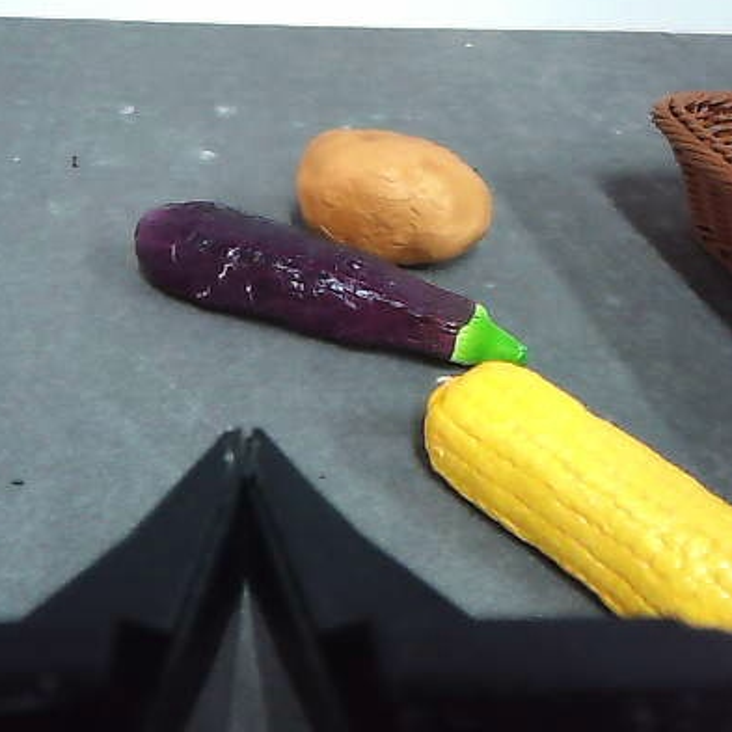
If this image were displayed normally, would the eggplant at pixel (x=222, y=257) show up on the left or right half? left
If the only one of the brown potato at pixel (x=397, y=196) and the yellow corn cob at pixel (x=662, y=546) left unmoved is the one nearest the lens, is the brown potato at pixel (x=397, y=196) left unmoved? no
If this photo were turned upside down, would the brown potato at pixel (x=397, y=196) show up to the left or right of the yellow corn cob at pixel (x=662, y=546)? right
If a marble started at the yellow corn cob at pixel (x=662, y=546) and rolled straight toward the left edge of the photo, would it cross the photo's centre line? yes
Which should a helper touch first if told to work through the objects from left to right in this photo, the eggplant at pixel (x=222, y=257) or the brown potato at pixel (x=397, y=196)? the eggplant
